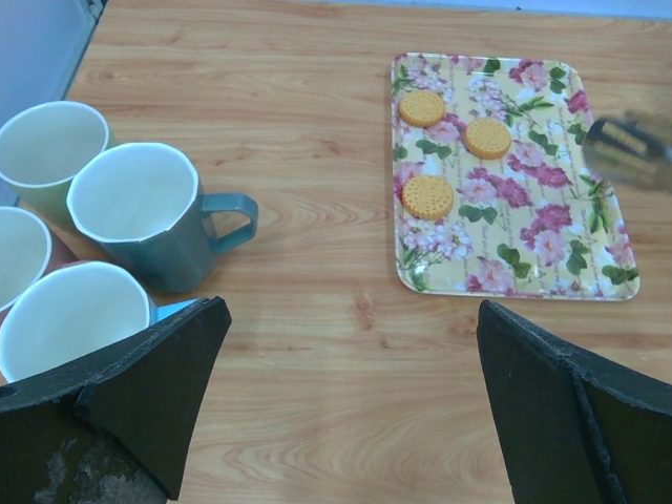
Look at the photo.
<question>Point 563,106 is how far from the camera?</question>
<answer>That's 49.6 cm.</answer>
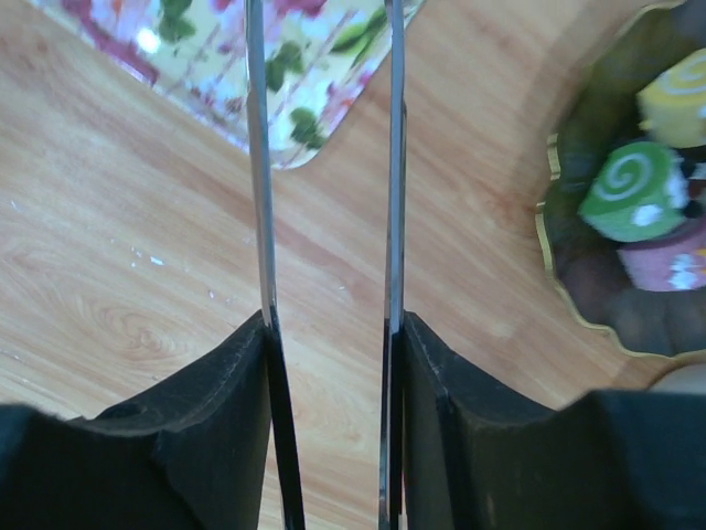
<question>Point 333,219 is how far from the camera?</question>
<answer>That's 29.7 cm.</answer>
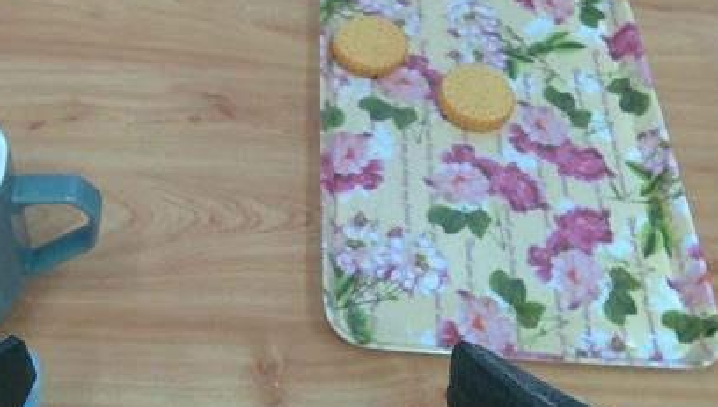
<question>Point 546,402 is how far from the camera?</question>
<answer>That's 11.2 cm.</answer>
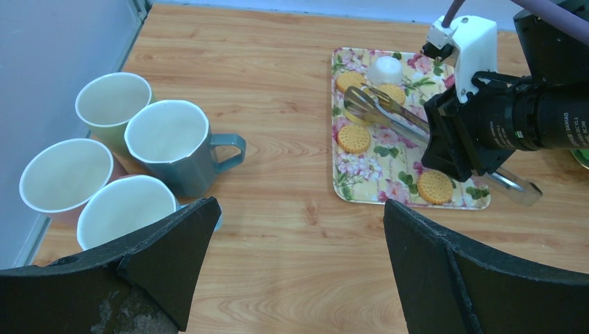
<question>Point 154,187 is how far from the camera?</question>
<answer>That's 28.4 cm.</answer>
